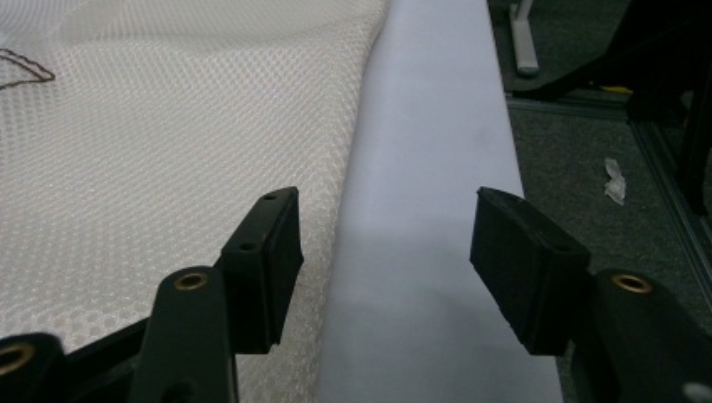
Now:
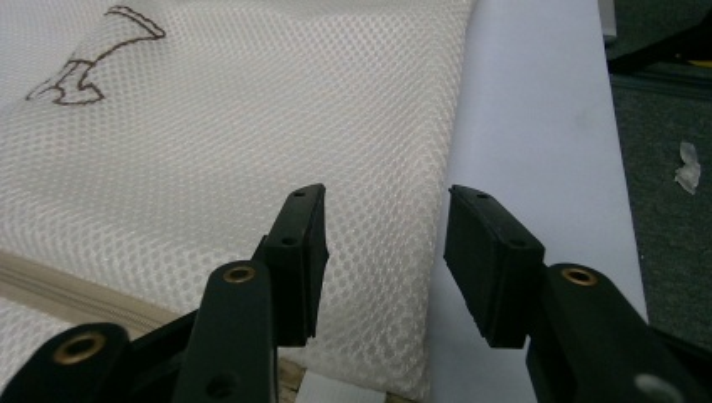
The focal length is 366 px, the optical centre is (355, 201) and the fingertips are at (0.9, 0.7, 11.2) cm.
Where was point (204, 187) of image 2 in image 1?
[101, 240]
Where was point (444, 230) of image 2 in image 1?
[340, 252]
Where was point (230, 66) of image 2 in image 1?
[125, 106]
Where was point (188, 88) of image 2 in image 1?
[79, 131]
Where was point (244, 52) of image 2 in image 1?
[140, 92]
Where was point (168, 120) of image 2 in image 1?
[59, 168]
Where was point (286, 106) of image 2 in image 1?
[182, 144]
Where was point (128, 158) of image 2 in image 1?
[14, 216]
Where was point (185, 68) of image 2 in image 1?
[75, 110]
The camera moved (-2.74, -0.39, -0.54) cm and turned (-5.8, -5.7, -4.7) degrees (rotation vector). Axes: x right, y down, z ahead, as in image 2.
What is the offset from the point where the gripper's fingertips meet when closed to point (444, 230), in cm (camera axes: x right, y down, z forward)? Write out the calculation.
Same point in image 1: (340, 252)
Lens distortion: small
Without the rotation = (340, 252) rotated by (5.8, 5.7, 4.7) degrees = (374, 215)
Shift in x = 374 - 444 = -70 px
Pixels from centre = 374 - 355 = 19 px
Depth = (focal length × move right - pixels from centre × move ahead) / shift = (366 × (-2.74) - 19 × (-0.54)) / (-70) = (-1002.84 - (-10.26)) / (-70) = -992.58 / (-70) = 14.2 cm
Right of the camera = (x - centre x) × depth / focal length = (444 - 355) × 14.2 / 366 = 3.5 cm
Down from the camera = (y - centre y) × depth / focal length = (230 - 201) × 14.2 / 366 = 1.1 cm
Offset = (right, down, depth) - fingertips = (3.5, 1.1, 14.2) - (0.9, 0.7, 11.2) = (2.6, 0.4, 3.0) cm
Between the fingers? no
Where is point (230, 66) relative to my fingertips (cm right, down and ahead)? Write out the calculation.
Same point in image 1: (125, 106)
Lens distortion: small
Without the rotation = (125, 106) rotated by (5.8, 5.7, 4.7) degrees = (176, 55)
Shift in x = 176 - 230 = -54 px
Pixels from centre = 176 - 355 = -179 px
Depth = (focal length × move right - pixels from centre × move ahead) / shift = (366 × (-2.74) - (-179) × (-0.54)) / (-54) = (-1002.84 - 96.66) / (-54) = -1099.5 / (-54) = 20.4 cm
Right of the camera = (x - centre x) × depth / focal length = (230 - 355) × 20.4 / 366 = -7.0 cm
Down from the camera = (y - centre y) × depth / focal length = (66 - 201) × 20.4 / 366 = -7.5 cm
Offset = (right, down, depth) - fingertips = (-7.0, -7.5, 20.4) - (0.9, 0.7, 11.2) = (-7.9, -8.2, 9.2) cm
Between the fingers? no
